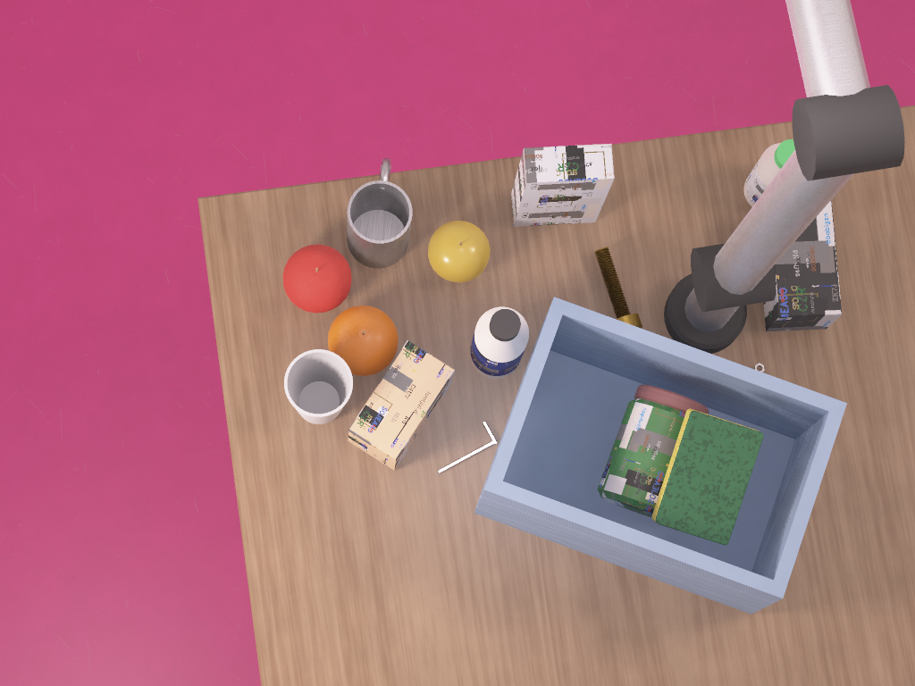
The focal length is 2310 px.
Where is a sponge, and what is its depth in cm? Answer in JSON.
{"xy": [707, 477], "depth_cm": 221.0}
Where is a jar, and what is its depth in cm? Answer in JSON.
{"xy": [644, 448], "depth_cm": 224.1}
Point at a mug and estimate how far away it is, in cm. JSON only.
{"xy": [379, 221], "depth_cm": 240.8}
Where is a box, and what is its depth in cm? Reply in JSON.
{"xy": [807, 280], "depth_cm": 234.8}
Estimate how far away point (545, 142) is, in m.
3.363
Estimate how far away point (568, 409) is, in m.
2.379
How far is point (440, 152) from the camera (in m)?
3.352
